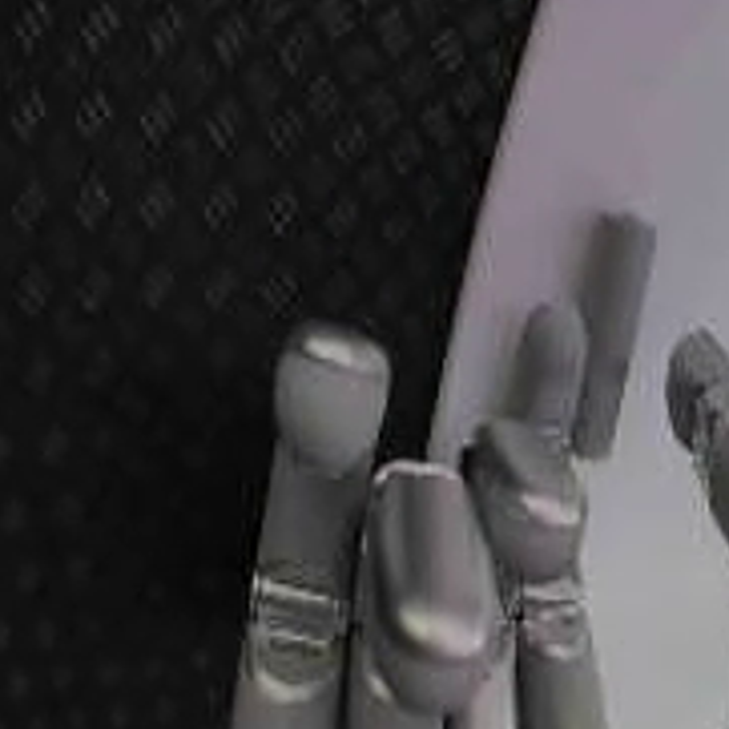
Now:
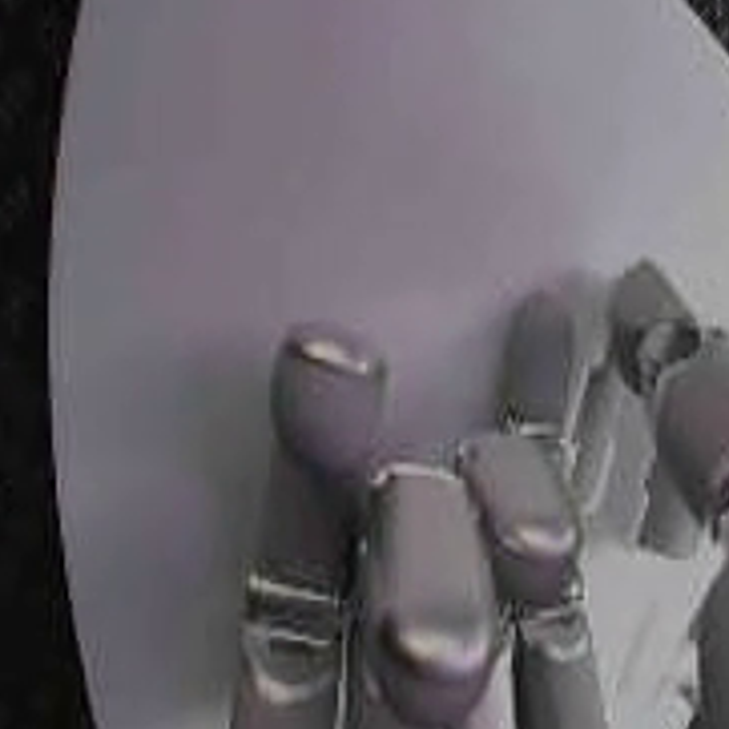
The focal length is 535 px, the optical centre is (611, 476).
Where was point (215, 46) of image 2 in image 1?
[581, 87]
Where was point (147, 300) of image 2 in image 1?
[518, 244]
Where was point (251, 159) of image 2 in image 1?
[594, 167]
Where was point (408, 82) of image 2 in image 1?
[685, 134]
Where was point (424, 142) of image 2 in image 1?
[691, 177]
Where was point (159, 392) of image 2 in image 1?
[512, 310]
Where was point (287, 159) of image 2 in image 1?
[614, 172]
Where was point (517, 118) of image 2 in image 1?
out of view
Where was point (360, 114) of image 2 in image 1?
[657, 151]
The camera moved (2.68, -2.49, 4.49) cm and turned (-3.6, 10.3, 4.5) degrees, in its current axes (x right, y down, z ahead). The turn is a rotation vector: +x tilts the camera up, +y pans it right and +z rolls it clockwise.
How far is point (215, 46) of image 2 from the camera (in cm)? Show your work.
In image 1: (581, 87)
Lens distortion: too large to triangulate
Depth ≈ 5.6 cm
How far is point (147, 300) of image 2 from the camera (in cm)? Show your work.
In image 1: (518, 244)
Lens distortion: too large to triangulate
Depth ≈ 6.2 cm
